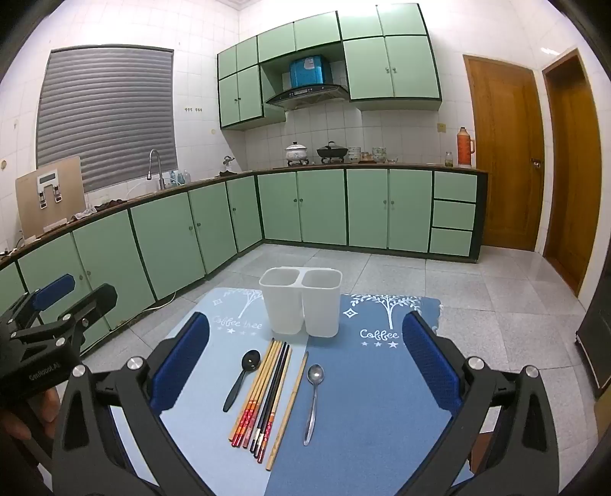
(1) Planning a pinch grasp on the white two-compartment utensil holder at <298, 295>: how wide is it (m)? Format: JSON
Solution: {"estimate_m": 0.142}
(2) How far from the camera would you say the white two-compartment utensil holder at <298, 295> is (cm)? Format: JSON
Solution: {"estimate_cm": 41.9}
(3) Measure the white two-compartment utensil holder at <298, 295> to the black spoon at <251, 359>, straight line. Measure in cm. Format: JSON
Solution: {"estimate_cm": 14.8}
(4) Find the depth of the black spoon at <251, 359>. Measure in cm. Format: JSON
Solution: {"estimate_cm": 38.6}
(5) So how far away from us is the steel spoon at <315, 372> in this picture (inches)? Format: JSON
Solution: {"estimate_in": 14.1}
